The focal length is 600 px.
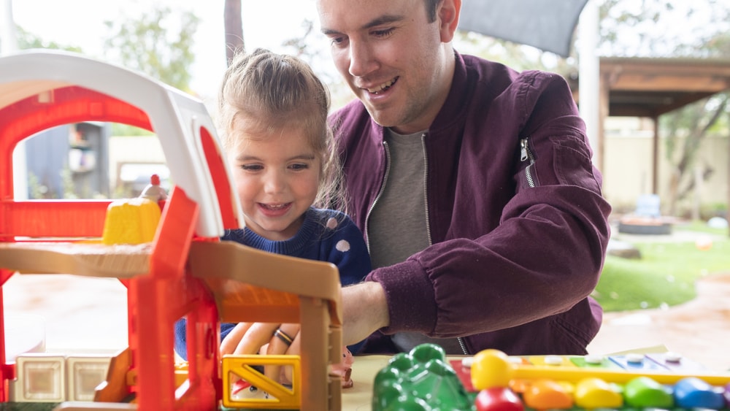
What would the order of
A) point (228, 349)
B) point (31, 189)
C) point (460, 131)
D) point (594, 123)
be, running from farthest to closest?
1. point (31, 189)
2. point (594, 123)
3. point (460, 131)
4. point (228, 349)

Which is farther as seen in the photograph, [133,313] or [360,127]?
[360,127]

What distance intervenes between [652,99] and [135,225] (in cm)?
795

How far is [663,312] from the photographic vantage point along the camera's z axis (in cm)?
458

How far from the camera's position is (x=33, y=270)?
58cm

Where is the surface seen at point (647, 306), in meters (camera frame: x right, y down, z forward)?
(2.25, 0.80, 4.78)

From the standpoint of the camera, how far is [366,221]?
4.98 ft

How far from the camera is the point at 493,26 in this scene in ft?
10.2

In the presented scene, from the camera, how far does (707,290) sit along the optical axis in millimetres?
5289

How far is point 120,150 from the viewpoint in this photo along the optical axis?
9.46 metres

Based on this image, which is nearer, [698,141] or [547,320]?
[547,320]

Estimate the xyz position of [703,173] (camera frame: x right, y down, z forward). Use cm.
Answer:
(572, -54, 1015)

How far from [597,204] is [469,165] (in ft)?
1.12

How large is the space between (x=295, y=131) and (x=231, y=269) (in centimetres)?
62

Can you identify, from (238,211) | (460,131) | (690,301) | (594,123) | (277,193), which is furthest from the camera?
(690,301)

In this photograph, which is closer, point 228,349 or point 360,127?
point 228,349

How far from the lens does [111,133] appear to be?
10.2 metres

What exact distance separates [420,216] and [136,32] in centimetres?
656

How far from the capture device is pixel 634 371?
2.13ft

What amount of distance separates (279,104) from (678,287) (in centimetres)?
509

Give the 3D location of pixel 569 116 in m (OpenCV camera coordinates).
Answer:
(0.42, -0.18, 1.22)

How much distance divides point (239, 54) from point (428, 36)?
0.42 metres

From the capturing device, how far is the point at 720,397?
0.58 meters
